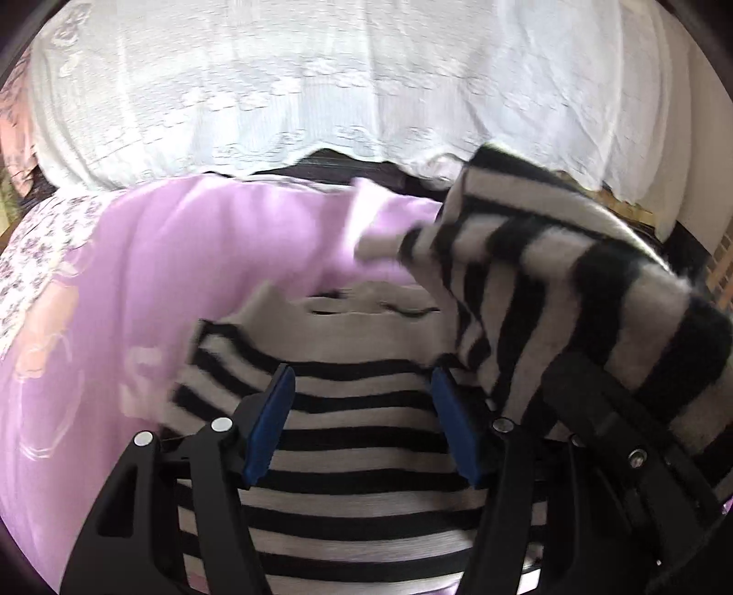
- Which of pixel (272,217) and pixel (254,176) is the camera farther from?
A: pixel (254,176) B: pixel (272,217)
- A: pixel (254,176)
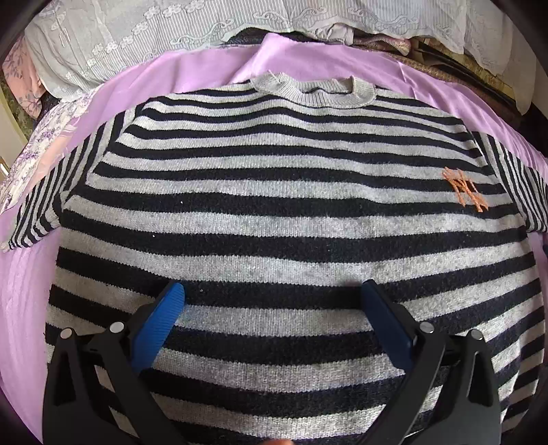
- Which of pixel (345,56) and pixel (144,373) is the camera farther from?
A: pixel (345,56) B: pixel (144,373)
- A: pixel (345,56)
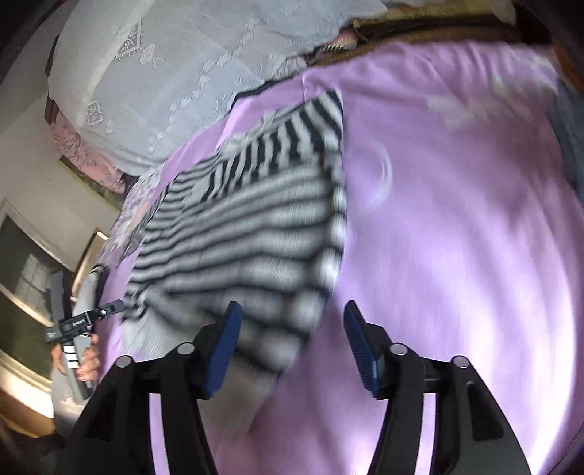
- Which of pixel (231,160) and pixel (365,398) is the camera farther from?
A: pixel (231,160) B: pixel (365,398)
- A: pixel (231,160)
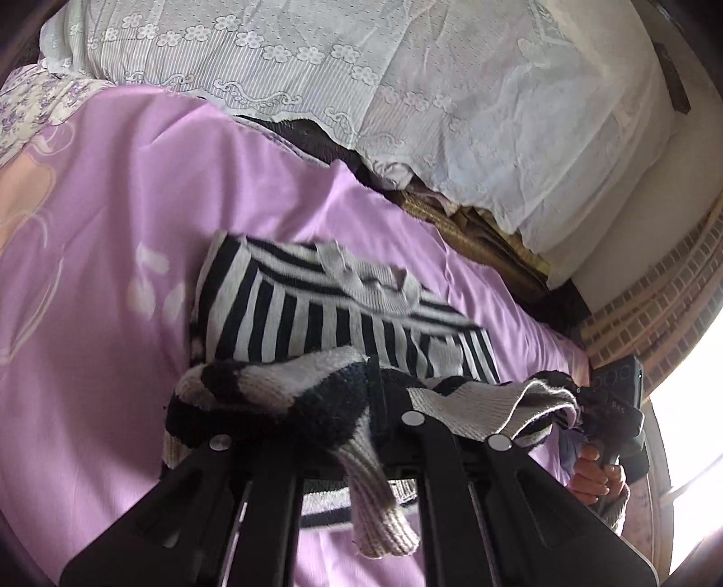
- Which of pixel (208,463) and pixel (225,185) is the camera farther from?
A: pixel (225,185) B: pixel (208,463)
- A: pixel (225,185)
